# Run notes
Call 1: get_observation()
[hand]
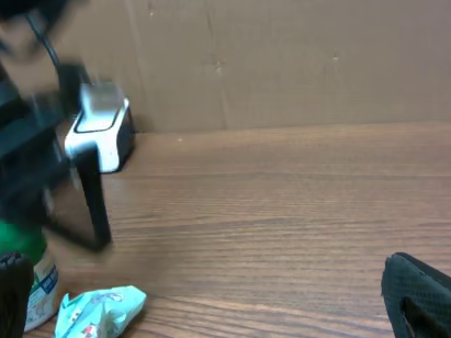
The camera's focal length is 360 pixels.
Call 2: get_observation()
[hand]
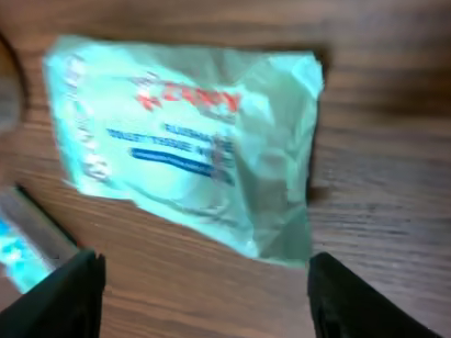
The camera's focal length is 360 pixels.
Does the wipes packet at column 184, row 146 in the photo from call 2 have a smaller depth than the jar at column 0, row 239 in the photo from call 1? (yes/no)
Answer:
Yes.
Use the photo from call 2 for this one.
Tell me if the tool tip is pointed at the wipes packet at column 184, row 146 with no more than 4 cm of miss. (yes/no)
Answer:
Yes.
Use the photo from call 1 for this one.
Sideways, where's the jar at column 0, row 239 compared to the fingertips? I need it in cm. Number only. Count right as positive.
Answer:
-18.6
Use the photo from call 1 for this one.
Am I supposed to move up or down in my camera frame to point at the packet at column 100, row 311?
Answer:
down
